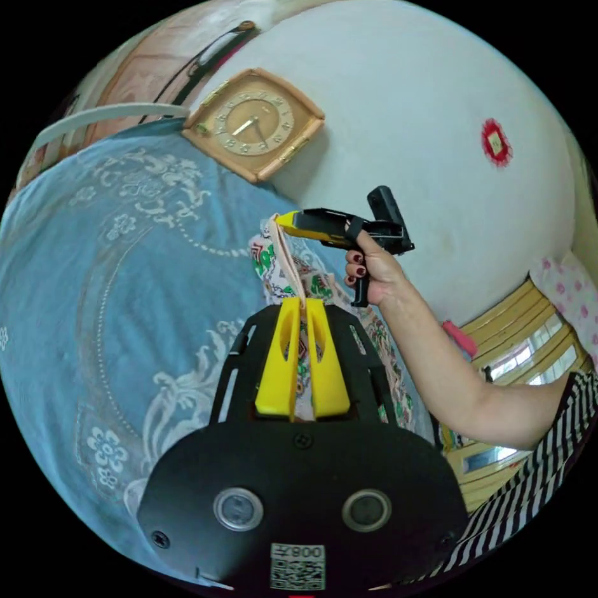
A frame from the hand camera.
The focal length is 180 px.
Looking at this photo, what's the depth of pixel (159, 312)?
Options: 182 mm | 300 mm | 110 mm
182 mm
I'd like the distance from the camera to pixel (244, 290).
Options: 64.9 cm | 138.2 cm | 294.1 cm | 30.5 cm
30.5 cm
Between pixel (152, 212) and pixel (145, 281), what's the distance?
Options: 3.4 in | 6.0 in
6.0 in
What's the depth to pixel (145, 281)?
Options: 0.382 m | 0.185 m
0.185 m
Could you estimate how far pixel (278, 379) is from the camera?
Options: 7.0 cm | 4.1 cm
7.0 cm
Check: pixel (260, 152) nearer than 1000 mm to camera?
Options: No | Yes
Yes
